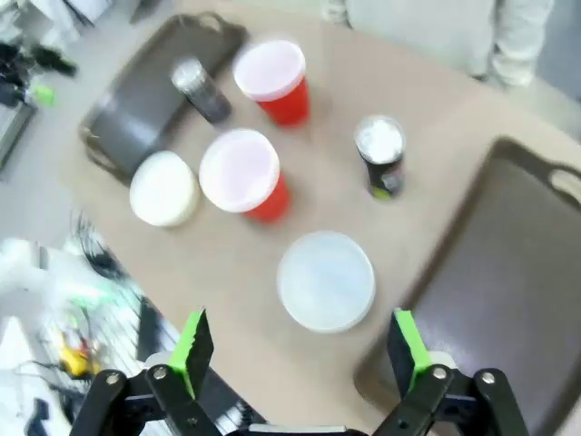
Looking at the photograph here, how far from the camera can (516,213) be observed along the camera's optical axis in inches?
14.42

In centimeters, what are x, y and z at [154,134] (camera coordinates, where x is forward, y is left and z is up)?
(56.8, 26.4, 17.1)

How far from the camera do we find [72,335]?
2.230ft

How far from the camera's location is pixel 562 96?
100.4cm

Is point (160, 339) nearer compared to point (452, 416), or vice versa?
point (452, 416)

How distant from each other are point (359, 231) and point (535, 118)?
0.330 metres

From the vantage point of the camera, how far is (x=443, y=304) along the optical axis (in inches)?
14.57

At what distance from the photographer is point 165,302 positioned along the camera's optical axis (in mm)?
494

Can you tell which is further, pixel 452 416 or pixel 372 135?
pixel 372 135

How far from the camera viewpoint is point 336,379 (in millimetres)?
387

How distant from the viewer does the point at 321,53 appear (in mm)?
522

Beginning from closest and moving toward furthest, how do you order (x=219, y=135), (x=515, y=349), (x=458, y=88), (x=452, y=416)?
(x=452, y=416) < (x=515, y=349) < (x=458, y=88) < (x=219, y=135)

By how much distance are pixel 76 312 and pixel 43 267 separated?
147 mm

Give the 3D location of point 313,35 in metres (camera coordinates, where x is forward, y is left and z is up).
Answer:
(0.541, -0.034, 0.350)

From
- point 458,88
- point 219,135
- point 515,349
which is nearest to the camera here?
point 515,349

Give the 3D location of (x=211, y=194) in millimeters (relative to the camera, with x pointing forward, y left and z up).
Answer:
(374, 96, 36)

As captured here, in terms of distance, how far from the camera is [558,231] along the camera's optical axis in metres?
0.340

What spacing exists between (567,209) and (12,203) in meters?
3.670

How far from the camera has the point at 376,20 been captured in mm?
503

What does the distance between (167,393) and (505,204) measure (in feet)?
1.433

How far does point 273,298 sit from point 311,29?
19.06 inches

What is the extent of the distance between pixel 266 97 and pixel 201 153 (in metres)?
0.188

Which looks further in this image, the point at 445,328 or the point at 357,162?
the point at 357,162
